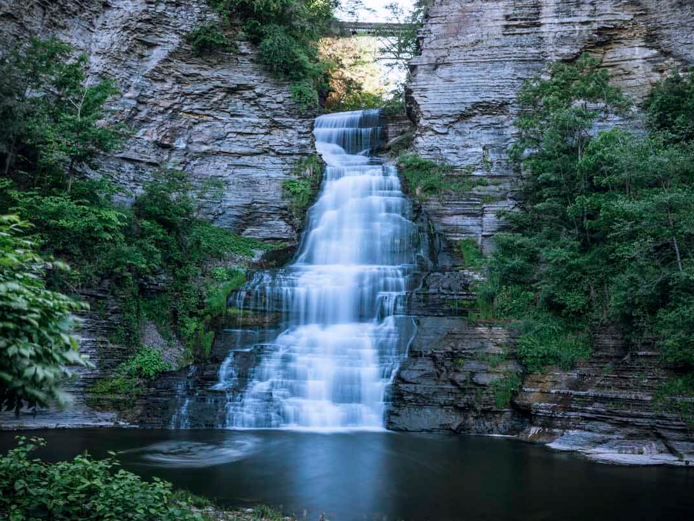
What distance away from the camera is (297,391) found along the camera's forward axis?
1610 cm

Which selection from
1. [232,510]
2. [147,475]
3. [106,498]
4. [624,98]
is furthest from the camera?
[624,98]

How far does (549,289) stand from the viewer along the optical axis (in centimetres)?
1678

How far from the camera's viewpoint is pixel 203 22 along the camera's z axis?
84.6ft

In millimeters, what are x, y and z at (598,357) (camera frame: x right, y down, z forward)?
(7283, 2789, 14878)

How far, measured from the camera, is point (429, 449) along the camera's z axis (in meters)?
13.1

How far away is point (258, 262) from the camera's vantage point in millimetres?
22544

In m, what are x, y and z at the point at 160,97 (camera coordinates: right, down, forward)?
(-8.78, -7.71, 24.34)

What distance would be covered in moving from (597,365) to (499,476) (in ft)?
19.2

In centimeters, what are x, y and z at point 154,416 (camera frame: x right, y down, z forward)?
(-575, 465, 1578)

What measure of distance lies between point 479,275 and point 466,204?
494 cm

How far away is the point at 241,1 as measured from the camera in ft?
87.0

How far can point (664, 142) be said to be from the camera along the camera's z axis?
60.5 feet

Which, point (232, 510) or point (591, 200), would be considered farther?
point (591, 200)

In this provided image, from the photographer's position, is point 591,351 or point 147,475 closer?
point 147,475

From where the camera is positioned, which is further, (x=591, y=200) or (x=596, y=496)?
(x=591, y=200)

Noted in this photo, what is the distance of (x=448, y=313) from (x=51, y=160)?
13902 millimetres

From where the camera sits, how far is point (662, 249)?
15990mm

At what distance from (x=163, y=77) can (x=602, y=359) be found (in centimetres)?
2207

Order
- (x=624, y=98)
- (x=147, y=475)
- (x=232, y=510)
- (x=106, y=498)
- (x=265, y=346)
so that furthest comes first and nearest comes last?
(x=624, y=98) → (x=265, y=346) → (x=147, y=475) → (x=232, y=510) → (x=106, y=498)

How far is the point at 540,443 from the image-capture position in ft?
44.6

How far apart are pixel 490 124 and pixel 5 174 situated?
65.5ft

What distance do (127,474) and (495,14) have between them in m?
26.5
